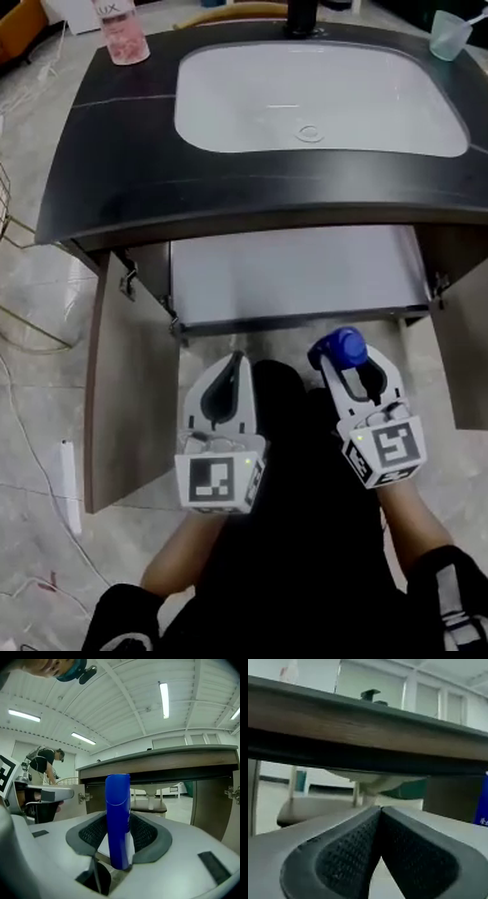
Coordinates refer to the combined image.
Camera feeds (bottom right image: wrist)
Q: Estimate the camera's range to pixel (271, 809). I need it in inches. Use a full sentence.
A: Measured from the camera, pixel (271, 809) is 76.6 inches away.
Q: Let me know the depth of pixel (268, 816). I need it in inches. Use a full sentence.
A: Along the camera's viewing axis, pixel (268, 816) is 70.1 inches out.
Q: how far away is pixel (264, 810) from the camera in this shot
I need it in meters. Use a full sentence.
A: From the viewpoint of this photo, pixel (264, 810) is 1.873 meters away.
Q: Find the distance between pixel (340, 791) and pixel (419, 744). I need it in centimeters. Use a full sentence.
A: Taking depth into account, pixel (340, 791) and pixel (419, 744) are 252.9 centimeters apart.
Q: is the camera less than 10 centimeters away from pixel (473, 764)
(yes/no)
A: No.
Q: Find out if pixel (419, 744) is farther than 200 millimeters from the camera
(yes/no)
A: Yes.
